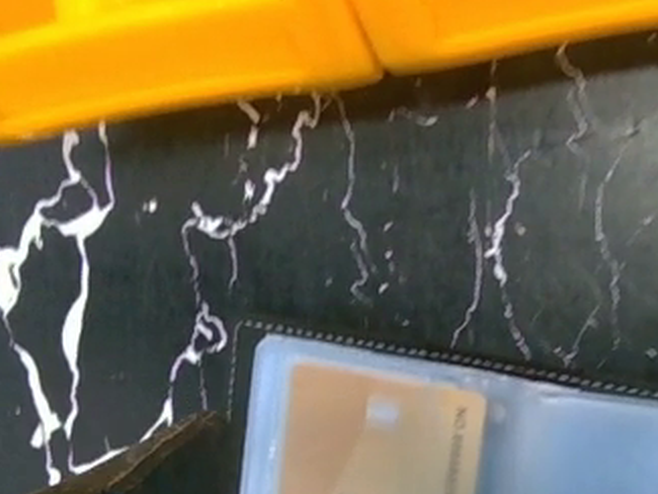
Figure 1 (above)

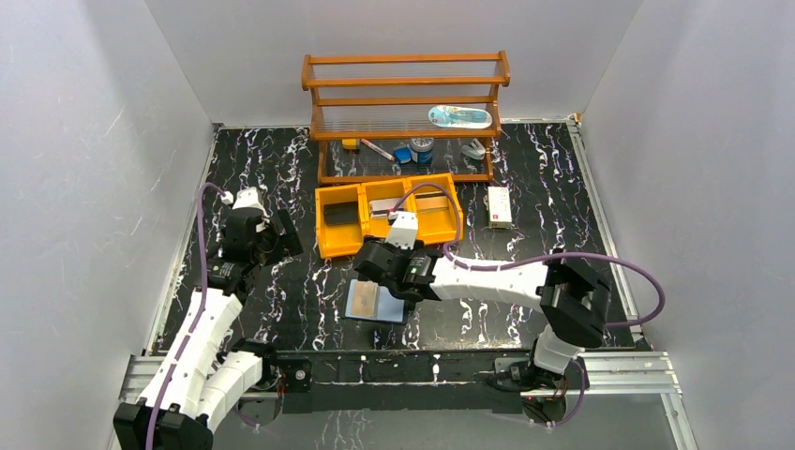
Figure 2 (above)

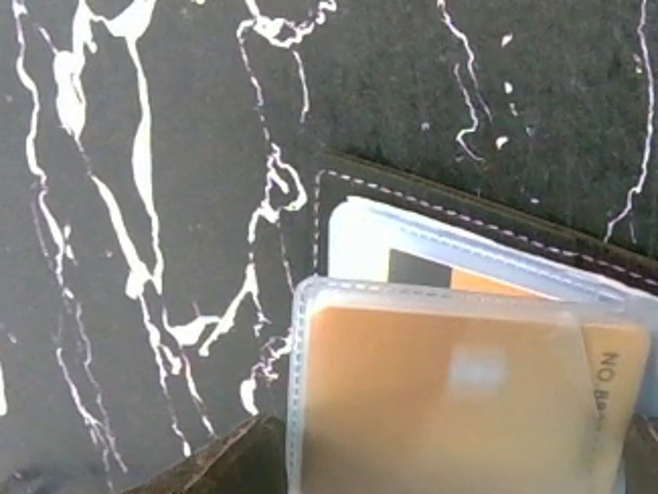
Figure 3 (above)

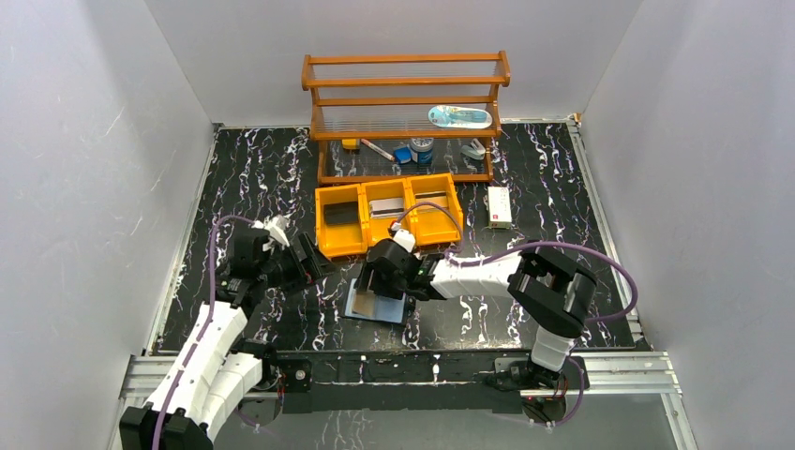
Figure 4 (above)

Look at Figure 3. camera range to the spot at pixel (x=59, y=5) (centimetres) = 22.5
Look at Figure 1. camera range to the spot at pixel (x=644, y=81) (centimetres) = 21.3
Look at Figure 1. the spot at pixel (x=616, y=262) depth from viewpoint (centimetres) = 21.6
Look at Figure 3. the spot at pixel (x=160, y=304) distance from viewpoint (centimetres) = 23.5
